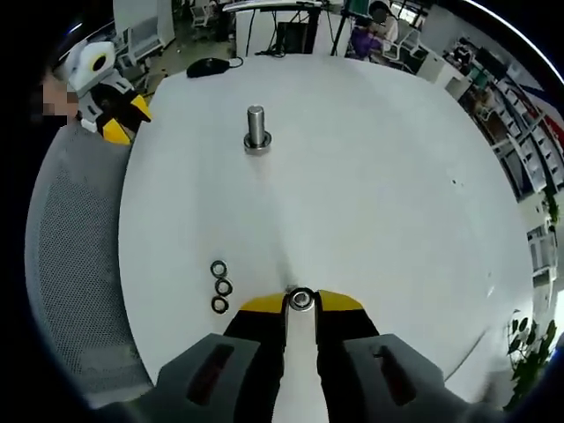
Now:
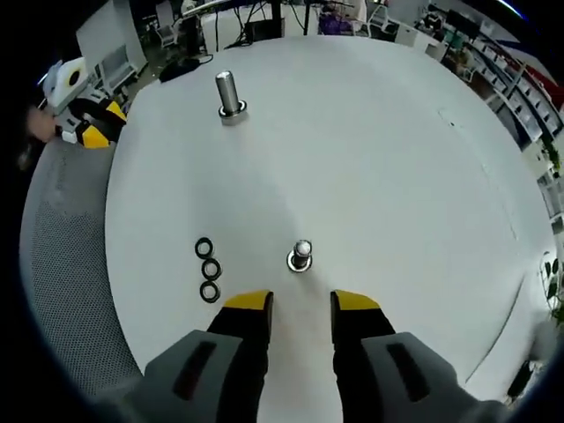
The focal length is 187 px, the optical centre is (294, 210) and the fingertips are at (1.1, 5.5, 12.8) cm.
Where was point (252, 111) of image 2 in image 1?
[274, 142]
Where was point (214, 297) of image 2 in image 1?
[223, 309]
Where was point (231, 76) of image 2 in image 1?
[262, 112]
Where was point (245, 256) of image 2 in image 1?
[253, 280]
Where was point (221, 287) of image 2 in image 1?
[230, 303]
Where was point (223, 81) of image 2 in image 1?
[254, 117]
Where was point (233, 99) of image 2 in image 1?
[260, 133]
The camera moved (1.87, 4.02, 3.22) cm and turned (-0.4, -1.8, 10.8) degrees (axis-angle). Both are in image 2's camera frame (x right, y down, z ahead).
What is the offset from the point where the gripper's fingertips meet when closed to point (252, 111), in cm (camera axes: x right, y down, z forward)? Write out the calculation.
Same point in image 1: (274, 142)
Lens distortion: too large to triangulate
Depth ≈ 21.9 cm
Right of the camera ≈ -5.6 cm
Down from the camera ≈ -13.2 cm
From the fingertips = (right, down, depth) - fingertips = (-5.6, -13.2, 21.9) - (1.1, 5.5, 12.8) = (-6.7, -18.7, 9.1) cm
Between the fingers? no
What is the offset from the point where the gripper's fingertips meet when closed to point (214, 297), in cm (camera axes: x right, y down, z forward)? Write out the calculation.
Same point in image 1: (223, 309)
Lens distortion: large, but it mostly cancels out here
With the camera's turn undone = (223, 309) rotated by (0.4, 1.8, -10.8) degrees = (249, 317)
Shift in x = 249 - 214 = 35 px
Pixels from centre = 249 - 294 = -45 px
Depth = (focal length * move right - pixels from centre * move ahead) / shift = (187 * 1.87 - (-45) * 3.22) / 35 = (349.69 - (-144.9)) / 35 = 494.59 / 35 = 14.1 cm
Right of the camera ≈ -7.1 cm
Down from the camera ≈ 7.7 cm
From the fingertips = (right, down, depth) - fingertips = (-7.1, 7.7, 14.1) - (1.1, 5.5, 12.8) = (-8.2, 2.2, 1.3) cm
Between the fingers? no
